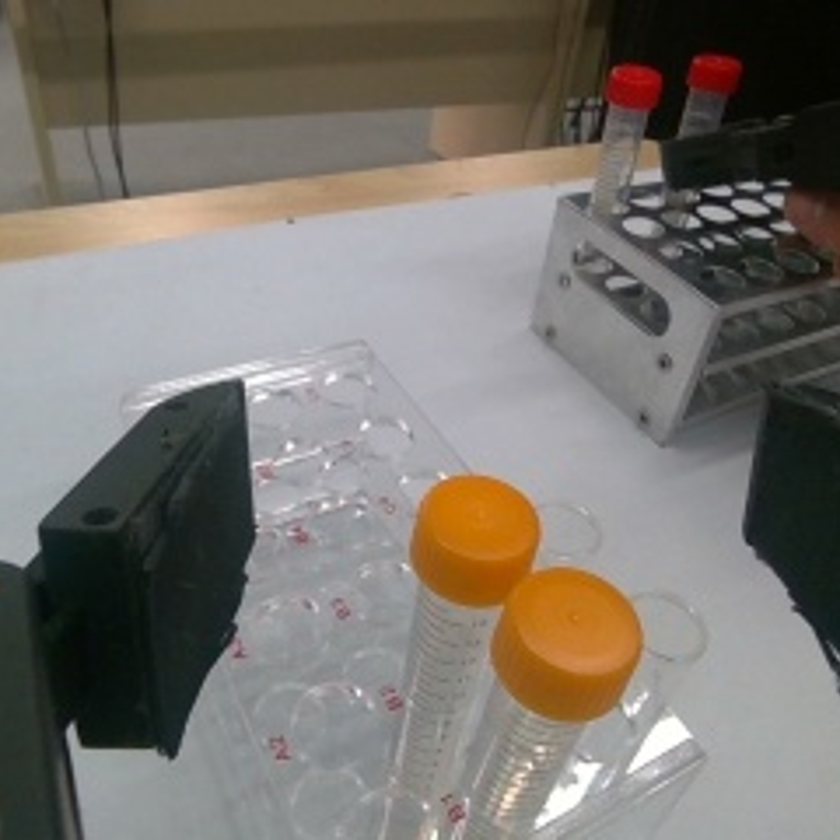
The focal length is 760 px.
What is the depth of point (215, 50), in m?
1.458
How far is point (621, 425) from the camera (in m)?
0.345
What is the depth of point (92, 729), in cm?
7.3
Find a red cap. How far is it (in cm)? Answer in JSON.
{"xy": [631, 78], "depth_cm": 30.6}
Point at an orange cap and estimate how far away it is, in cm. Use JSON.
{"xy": [565, 642], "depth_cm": 10.9}
